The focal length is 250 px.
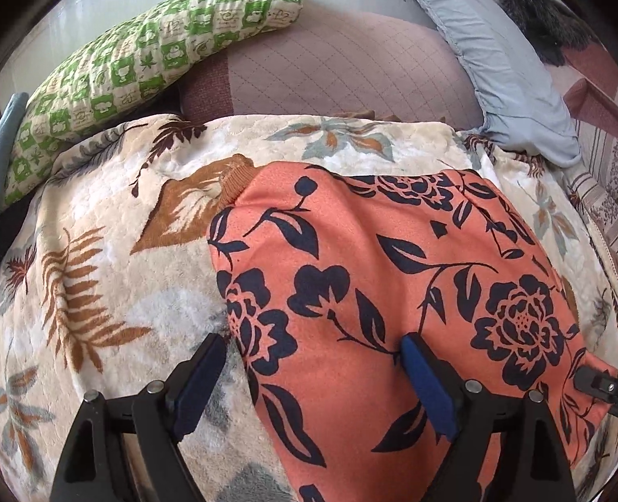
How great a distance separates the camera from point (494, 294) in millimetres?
106

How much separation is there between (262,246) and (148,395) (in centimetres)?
8.2

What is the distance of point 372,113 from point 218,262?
337mm

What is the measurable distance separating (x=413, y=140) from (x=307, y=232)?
27.9 cm

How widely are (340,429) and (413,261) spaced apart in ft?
0.286

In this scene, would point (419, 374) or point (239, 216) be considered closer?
point (419, 374)

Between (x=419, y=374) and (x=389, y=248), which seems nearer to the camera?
(x=419, y=374)

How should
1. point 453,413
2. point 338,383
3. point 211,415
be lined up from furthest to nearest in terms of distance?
point 211,415
point 338,383
point 453,413

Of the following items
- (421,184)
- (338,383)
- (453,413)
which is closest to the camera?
(453,413)

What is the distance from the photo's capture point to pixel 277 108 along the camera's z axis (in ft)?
1.148

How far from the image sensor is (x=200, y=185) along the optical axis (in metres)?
0.223

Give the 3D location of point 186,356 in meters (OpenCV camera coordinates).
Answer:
(-0.077, 0.064, 0.130)

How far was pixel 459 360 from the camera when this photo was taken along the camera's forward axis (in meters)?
0.091

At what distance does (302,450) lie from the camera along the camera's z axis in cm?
7.2

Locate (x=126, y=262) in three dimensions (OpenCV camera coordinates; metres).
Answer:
(-0.153, 0.006, 0.166)

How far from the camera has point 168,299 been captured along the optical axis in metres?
0.152

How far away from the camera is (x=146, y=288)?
0.509 ft

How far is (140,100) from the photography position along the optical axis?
247 mm

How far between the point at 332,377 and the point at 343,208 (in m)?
0.078

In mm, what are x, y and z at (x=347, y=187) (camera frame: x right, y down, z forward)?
(22, -38, 142)

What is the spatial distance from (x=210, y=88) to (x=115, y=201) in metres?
0.232

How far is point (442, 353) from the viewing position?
95 millimetres

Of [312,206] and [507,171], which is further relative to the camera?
[507,171]
